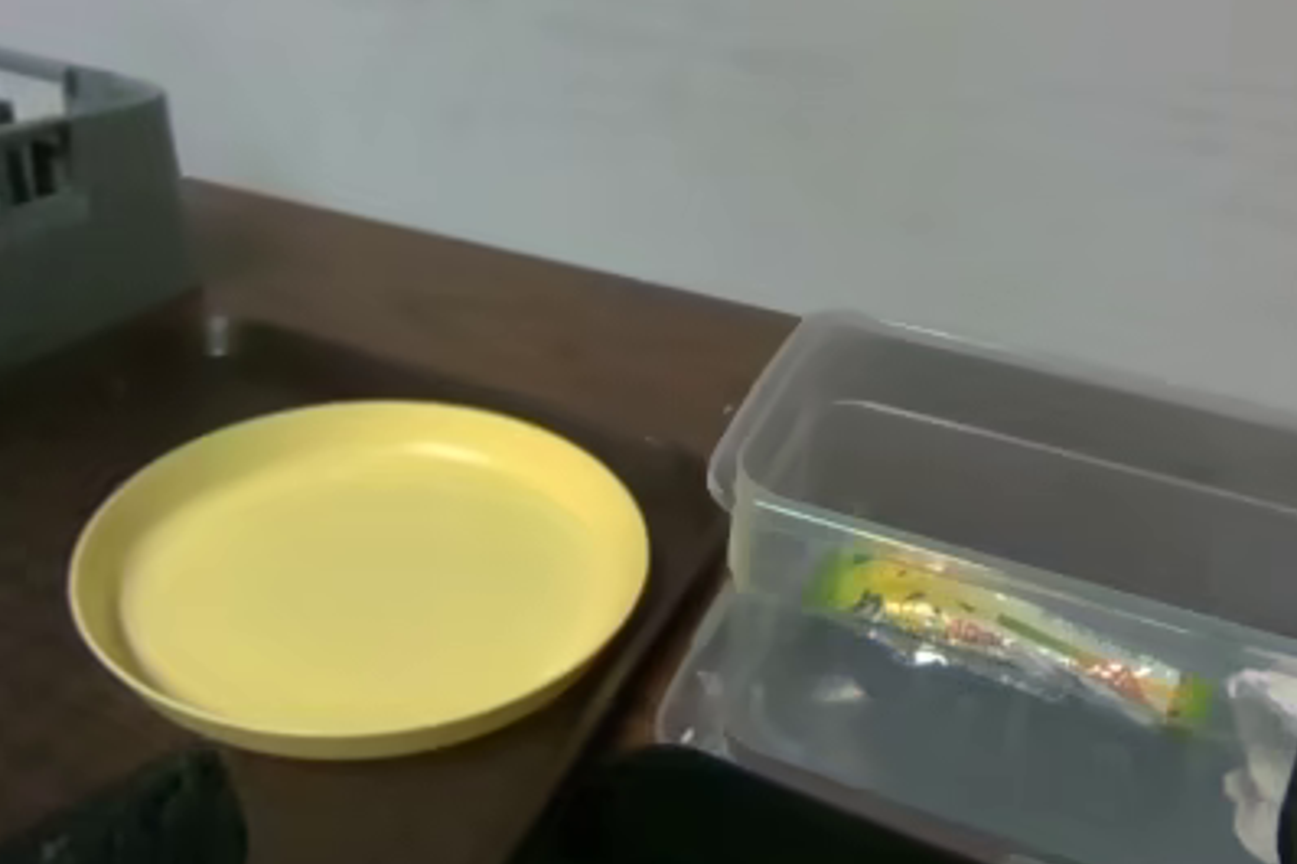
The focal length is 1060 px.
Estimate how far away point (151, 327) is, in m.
0.515
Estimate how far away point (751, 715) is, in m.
0.333
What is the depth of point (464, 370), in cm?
52.3
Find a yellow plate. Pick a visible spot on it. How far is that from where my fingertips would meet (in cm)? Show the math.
Where the fingertips would meet: at (737, 834), depth ~ 9.5 cm
Yellow plate: at (363, 568), depth ~ 37.5 cm
Forward = object depth - fingertip depth = 37.5 - 9.5 = 28.0 cm
Right of the fingertips ~ -13.3 cm
Down from the fingertips ~ 0.9 cm
Distance = sqrt(forward**2 + right**2 + down**2) = sqrt(28.0**2 + (-13.3)**2 + 0.9**2) = 31.0 cm
